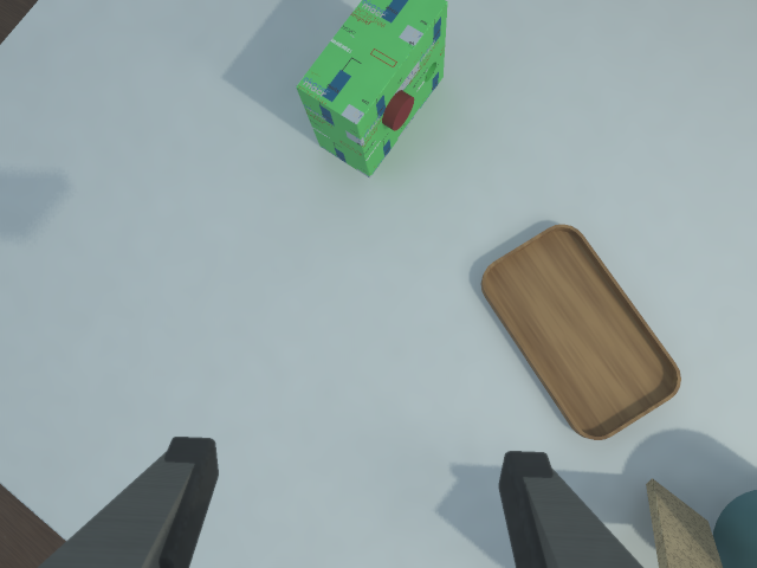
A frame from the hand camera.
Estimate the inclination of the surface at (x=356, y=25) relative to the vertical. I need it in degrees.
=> 90
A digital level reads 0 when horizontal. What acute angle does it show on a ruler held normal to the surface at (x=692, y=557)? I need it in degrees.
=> 26
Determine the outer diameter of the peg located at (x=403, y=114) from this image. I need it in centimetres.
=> 2.8
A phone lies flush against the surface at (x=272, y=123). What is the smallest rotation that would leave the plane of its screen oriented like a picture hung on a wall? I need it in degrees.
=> 90
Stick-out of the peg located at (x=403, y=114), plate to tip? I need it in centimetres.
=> 1.0
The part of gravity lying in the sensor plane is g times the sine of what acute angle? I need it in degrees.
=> 12
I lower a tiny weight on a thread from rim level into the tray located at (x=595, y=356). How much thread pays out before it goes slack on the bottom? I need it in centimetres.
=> 1.0
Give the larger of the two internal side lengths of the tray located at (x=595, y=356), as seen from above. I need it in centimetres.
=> 15.1
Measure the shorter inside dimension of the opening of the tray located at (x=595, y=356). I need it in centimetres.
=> 8.5
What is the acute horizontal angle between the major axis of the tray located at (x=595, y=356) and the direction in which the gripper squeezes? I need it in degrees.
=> 56
